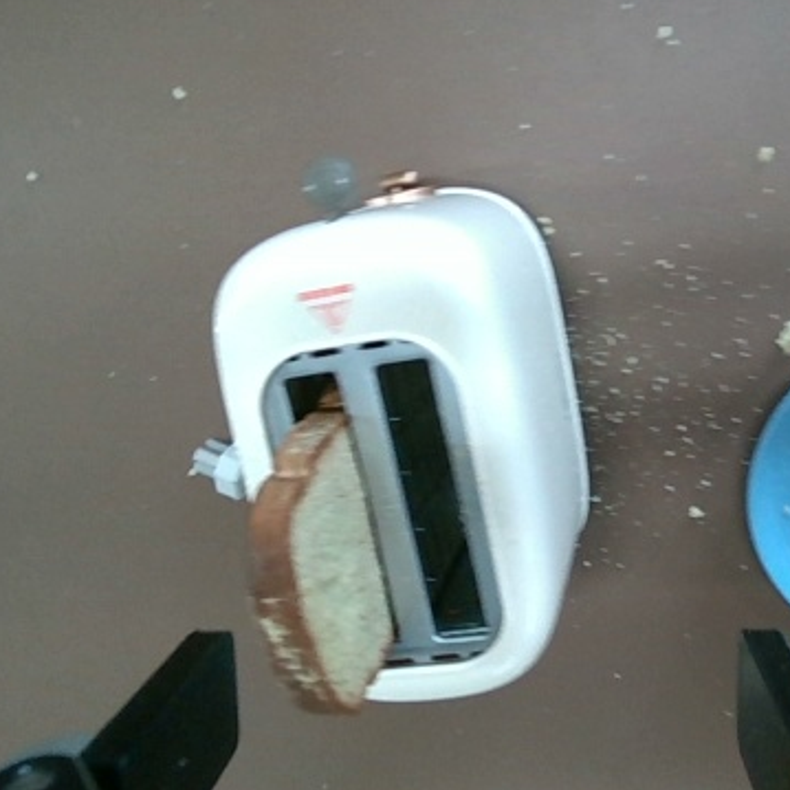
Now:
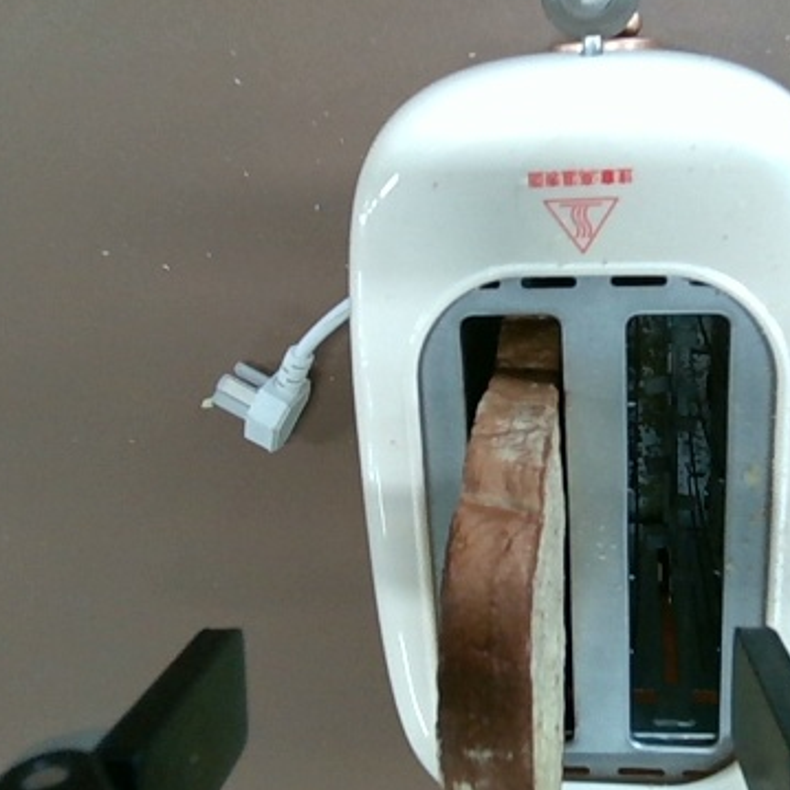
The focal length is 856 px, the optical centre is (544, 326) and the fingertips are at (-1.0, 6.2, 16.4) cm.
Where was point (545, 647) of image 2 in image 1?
[327, 557]
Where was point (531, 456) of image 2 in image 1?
[307, 449]
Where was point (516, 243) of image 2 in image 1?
[300, 333]
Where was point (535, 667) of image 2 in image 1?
[306, 559]
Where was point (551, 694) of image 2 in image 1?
[352, 594]
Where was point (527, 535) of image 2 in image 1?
[293, 487]
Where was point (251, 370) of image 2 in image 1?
[217, 443]
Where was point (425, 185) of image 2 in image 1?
[245, 307]
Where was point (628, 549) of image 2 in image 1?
[409, 509]
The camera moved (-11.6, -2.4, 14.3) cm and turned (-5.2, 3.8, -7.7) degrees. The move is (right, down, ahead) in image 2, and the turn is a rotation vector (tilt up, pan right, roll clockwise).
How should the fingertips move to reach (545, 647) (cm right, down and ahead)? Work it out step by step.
In image 1: (327, 557)
Lens distortion: small
Without the rotation = (327, 557) rotated by (5.2, -3.8, 7.7) degrees = (246, 445)
Parallax in x = 246 − 545 = -299 px
Pixels from centre = 246 − 544 = -298 px
Depth = (focal length × move right − pixels from centre × move ahead) ÷ parallax = (856 × (-11.6) − (-298) × 14.3) ÷ (-299) = (-9929.6 − (-4261.4)) ÷ (-299) = -5668.2 ÷ (-299) = 19.0 cm
Right of the camera = (x − centre x) × depth ÷ focal length = (545 − 544) × 19.0 ÷ 856 = 0.0 cm
Down from the camera = (y − centre y) × depth ÷ focal length = (647 − 326) × 19.0 ÷ 856 = 7.1 cm
Offset = (right, down, depth) − fingertips = (0.0, 7.1, 19.0) − (-1.0, 6.2, 16.4) = (1.0, 0.9, 2.6) cm
Would closing now pinch that exact spot? no
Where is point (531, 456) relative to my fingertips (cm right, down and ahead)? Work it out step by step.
In image 1: (307, 449)
Lens distortion: small
Without the rotation = (307, 449) rotated by (5.2, -3.8, 7.7) degrees = (237, 335)
Parallax in x = 237 − 531 = -294 px
Pixels from centre = 237 − 544 = -307 px
Depth = (focal length × move right − pixels from centre × move ahead) ÷ parallax = (856 × (-11.6) − (-307) × 14.3) ÷ (-294) = (-9929.6 − (-4390.1)) ÷ (-294) = -5539.5 ÷ (-294) = 18.8 cm
Right of the camera = (x − centre x) × depth ÷ focal length = (531 − 544) × 18.8 ÷ 856 = -0.3 cm
Down from the camera = (y − centre y) × depth ÷ focal length = (456 − 326) × 18.8 ÷ 856 = 2.9 cm
Offset = (right, down, depth) − fingertips = (-0.3, 2.9, 18.8) − (-1.0, 6.2, 16.4) = (0.7, -3.3, 2.4) cm
Would closing now pinch that exact spot? no
